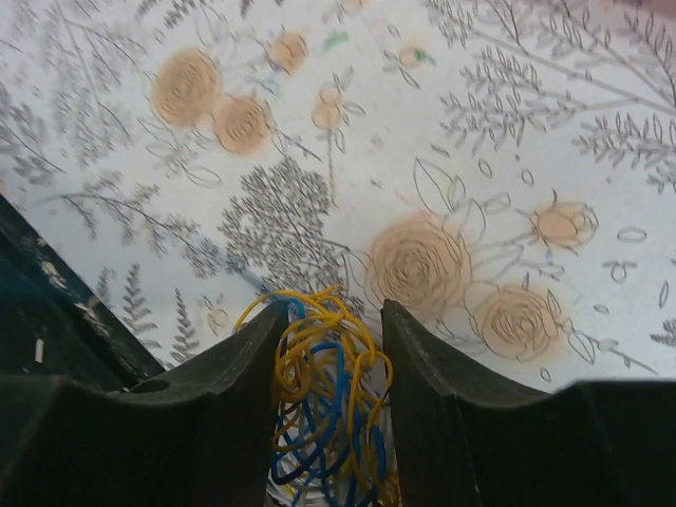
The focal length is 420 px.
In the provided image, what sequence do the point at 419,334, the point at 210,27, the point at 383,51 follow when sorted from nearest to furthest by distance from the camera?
the point at 419,334 < the point at 383,51 < the point at 210,27

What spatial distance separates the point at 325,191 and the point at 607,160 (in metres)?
0.106

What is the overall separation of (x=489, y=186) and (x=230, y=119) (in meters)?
0.122

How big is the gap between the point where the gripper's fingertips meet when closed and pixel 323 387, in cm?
2.9

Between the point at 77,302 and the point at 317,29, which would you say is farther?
the point at 77,302

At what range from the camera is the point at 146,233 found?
0.207 m

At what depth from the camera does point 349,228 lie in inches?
6.84

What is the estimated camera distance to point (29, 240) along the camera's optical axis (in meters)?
0.244

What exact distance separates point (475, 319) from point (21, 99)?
0.928ft

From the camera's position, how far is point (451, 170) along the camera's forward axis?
0.162 m

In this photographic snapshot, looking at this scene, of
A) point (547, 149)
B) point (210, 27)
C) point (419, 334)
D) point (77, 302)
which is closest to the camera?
point (419, 334)

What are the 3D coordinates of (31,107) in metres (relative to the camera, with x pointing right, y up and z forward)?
(-0.181, 0.089, 0.242)

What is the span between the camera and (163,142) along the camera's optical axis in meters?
0.209

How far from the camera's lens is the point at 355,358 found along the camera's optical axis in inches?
5.98

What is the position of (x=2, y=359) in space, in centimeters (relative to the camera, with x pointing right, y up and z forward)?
(-19.3, -5.8, 23.5)

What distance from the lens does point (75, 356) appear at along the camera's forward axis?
221mm

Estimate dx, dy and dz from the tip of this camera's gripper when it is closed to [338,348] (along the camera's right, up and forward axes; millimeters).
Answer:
(1, -14, 3)

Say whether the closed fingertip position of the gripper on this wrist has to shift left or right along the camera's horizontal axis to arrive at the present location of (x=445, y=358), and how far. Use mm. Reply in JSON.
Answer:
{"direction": "right", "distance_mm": 25}

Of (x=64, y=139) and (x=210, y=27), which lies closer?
(x=210, y=27)

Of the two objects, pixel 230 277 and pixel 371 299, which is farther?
pixel 230 277

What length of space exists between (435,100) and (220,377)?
13.8 cm

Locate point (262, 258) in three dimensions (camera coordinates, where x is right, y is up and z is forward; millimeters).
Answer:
(-34, 0, 185)

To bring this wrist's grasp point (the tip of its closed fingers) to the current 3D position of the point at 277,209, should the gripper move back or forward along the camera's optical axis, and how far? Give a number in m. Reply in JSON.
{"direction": "forward", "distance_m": 0.036}

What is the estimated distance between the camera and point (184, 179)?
20.2 centimetres

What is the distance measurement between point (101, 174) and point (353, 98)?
14.1 centimetres

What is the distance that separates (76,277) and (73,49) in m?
0.131

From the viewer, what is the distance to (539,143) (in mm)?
153
